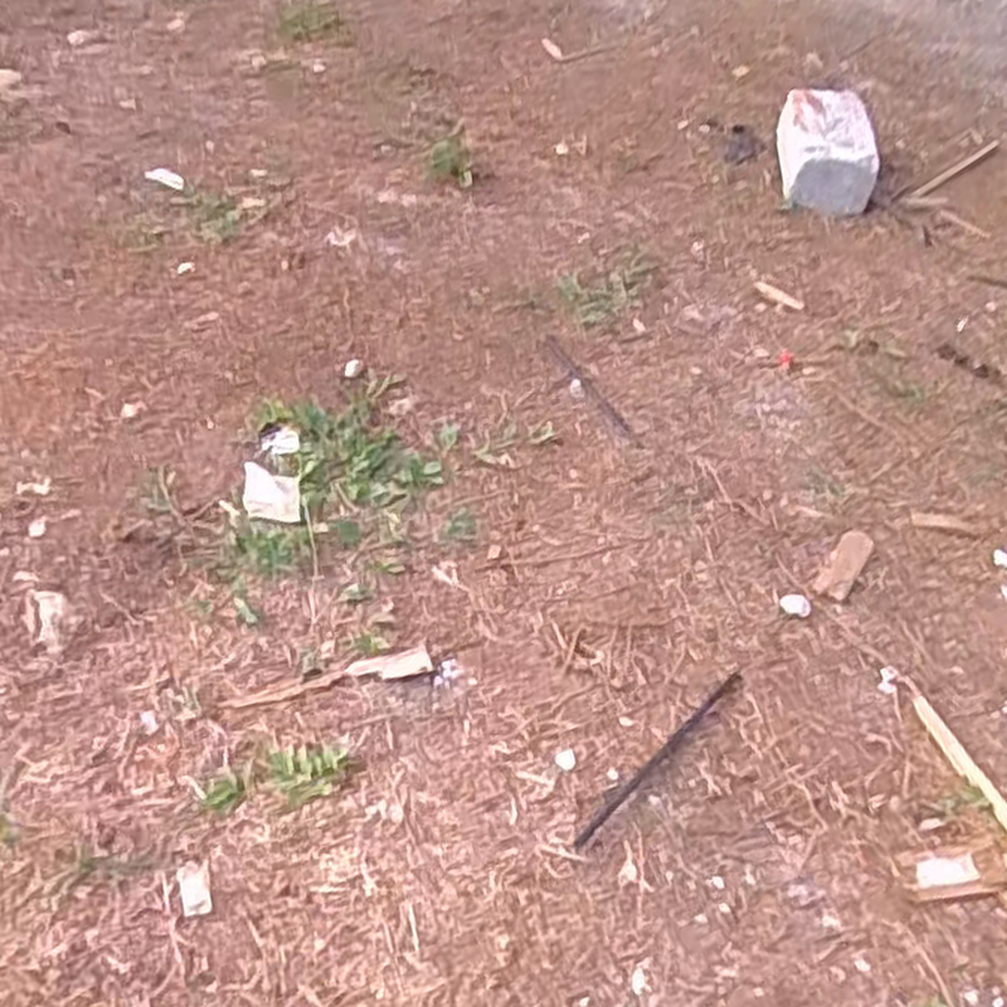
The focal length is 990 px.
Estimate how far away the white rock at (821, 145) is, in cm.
125.1
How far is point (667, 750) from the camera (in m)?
0.653
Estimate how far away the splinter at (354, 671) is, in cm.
69.6
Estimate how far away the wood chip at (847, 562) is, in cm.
78.9
